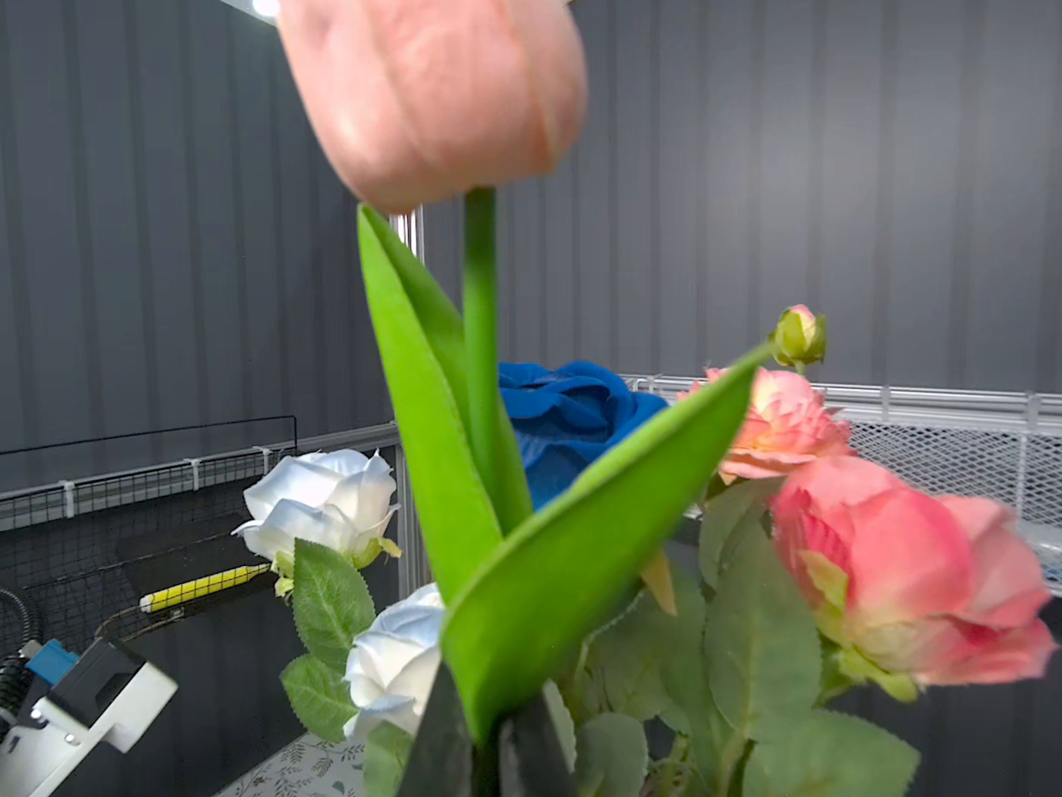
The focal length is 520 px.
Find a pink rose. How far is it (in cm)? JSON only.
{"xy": [918, 576], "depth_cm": 15.0}
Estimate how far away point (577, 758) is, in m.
0.15
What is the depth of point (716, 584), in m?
0.20
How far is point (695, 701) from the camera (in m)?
0.20
